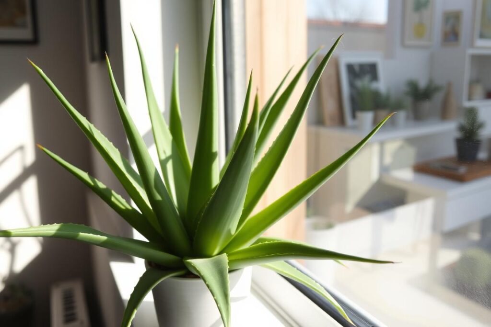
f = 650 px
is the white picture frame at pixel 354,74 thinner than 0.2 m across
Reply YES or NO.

NO

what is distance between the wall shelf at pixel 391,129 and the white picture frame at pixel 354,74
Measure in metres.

0.48 m

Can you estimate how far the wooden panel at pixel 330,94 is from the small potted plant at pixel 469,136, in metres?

1.20 m

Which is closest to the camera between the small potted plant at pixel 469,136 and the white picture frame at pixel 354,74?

The small potted plant

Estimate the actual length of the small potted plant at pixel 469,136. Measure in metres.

0.25 m

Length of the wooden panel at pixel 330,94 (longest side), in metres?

0.41 m

